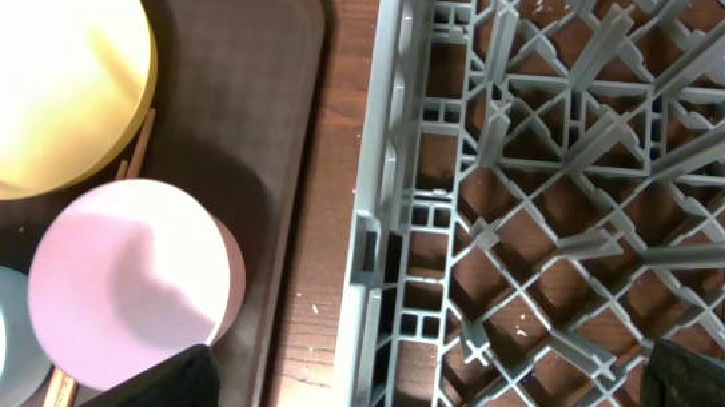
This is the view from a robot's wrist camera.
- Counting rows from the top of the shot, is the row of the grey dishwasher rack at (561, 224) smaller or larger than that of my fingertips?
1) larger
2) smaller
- 2
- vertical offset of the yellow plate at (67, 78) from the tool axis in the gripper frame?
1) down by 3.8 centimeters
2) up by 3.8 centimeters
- 2
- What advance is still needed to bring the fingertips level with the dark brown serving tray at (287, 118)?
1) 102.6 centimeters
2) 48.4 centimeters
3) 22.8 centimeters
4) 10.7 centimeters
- 3
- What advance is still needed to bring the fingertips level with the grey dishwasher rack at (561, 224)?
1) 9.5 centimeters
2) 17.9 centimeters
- 2
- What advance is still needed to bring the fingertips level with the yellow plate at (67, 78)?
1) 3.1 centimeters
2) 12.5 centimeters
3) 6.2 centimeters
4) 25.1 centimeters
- 4
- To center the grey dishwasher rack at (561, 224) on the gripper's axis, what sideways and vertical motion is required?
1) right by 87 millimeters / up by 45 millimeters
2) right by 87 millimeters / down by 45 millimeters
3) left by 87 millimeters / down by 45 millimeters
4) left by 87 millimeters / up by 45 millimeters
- 2
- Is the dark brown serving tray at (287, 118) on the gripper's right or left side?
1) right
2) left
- 2
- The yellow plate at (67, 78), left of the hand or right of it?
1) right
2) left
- 2
